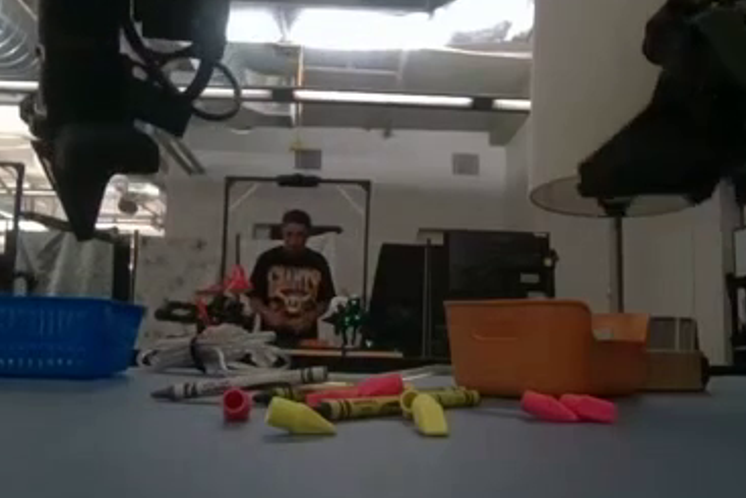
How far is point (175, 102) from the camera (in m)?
0.517
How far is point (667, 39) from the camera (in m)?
0.438
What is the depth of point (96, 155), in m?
0.431
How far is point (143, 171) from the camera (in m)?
0.452
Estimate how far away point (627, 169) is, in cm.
41.4
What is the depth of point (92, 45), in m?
0.466
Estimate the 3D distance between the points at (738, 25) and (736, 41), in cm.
0.9
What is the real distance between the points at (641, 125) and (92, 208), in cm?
40.1
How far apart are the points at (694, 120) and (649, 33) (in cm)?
9.9
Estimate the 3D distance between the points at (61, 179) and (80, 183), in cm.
1.6
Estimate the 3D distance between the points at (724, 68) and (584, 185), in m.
0.130
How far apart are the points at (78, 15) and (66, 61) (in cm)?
3.3
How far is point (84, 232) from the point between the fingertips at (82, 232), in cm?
0.8
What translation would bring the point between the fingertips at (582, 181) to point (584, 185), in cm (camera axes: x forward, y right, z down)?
1.4, 0.6, 0.1
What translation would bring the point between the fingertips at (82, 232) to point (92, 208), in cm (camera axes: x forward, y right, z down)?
-1.6, 1.5, -1.8
